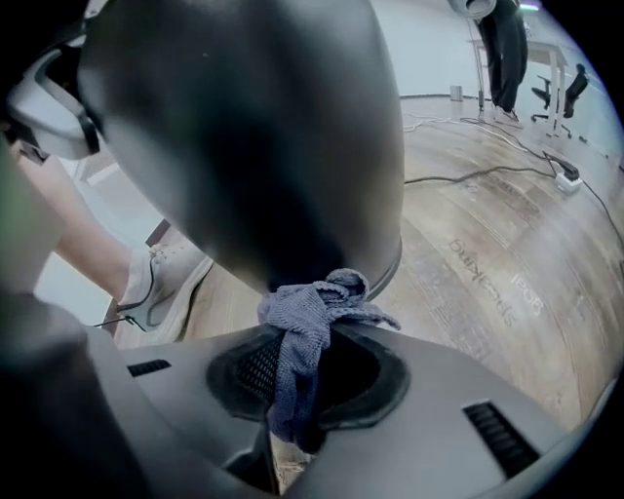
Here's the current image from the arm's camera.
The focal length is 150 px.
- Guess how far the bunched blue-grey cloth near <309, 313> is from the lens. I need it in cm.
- Depth: 8.4 cm.
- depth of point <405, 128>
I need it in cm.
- About 48.5 cm from the camera.
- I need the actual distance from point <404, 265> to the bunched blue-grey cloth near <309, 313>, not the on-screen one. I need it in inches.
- Roughly 5.1 in.
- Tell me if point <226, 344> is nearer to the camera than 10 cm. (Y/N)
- Y
